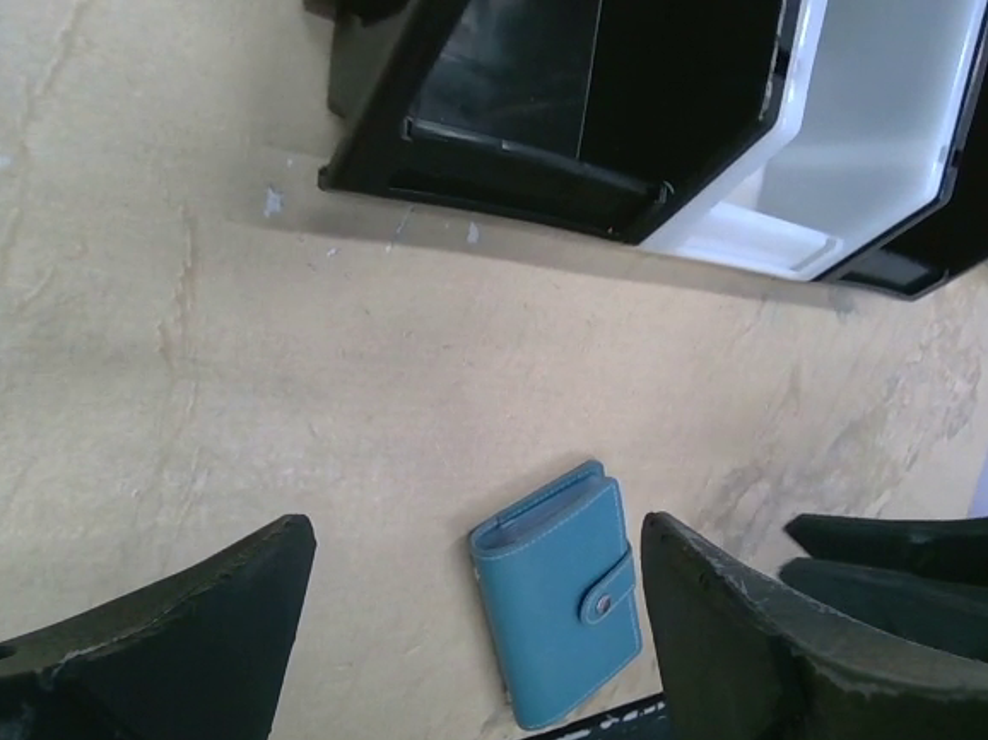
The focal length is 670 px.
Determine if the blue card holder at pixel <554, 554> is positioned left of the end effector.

No

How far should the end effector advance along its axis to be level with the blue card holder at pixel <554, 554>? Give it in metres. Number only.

0.061

